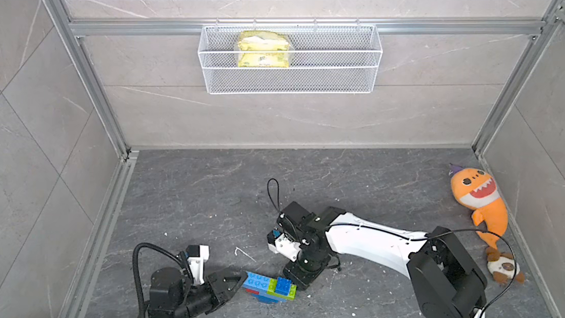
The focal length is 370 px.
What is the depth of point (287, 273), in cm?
82.9
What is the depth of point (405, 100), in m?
1.121
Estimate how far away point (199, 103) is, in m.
1.136
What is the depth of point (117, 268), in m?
0.971
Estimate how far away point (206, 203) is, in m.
1.094
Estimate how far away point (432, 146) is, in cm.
124.7
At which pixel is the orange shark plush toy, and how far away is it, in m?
(477, 191), 1.019 m
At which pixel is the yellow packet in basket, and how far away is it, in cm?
(248, 40), 88.0 cm
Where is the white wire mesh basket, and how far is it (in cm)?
(233, 59), 90.7 cm
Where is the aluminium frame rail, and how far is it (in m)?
(73, 22), 0.930 m
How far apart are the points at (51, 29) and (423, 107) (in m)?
1.031
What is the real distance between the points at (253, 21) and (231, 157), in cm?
44.1
